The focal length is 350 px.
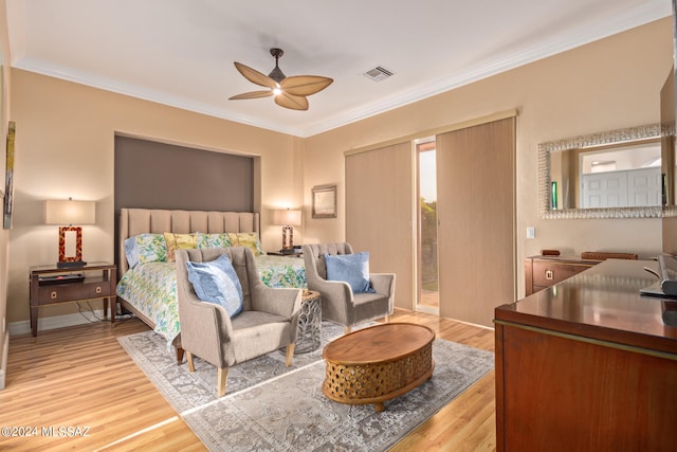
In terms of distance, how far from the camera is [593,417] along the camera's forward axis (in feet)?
2.44

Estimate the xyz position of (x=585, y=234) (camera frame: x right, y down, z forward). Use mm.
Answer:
(2302, 79, 3229)

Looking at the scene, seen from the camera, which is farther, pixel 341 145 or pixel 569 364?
pixel 341 145

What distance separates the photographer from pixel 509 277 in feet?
12.3

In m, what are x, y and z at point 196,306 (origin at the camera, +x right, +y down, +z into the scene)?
(-0.99, 0.56, 2.41)

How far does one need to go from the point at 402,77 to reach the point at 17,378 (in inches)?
184

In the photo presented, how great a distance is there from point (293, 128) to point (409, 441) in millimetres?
5405

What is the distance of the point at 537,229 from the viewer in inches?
139

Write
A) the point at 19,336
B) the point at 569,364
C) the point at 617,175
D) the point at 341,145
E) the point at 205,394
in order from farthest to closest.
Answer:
the point at 341,145
the point at 19,336
the point at 617,175
the point at 205,394
the point at 569,364

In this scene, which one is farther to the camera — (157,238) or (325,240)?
(325,240)

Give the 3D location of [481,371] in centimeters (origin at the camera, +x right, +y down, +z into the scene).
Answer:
(112, 113, 271)

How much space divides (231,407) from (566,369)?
79.5 inches

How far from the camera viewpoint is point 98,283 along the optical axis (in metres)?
3.86

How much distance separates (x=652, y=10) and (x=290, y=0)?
2.99 meters

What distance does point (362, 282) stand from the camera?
3.68 m

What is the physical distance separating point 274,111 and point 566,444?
5397 millimetres

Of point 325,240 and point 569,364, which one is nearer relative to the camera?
point 569,364

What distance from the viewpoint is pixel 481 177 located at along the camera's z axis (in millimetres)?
3969

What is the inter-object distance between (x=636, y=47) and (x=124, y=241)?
5707mm

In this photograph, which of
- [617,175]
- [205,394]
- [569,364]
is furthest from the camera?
[617,175]

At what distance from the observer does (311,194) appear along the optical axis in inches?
244

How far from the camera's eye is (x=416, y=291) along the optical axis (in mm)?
4730

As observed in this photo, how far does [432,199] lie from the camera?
5.24 m
